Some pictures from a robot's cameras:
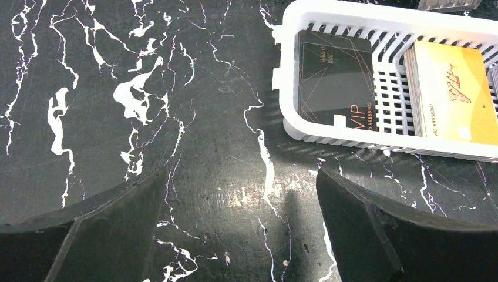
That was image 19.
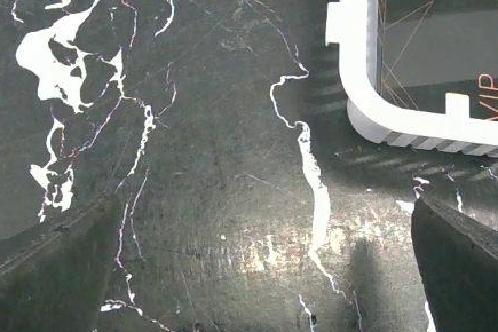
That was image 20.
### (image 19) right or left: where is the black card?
Right

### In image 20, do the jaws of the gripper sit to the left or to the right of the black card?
Left

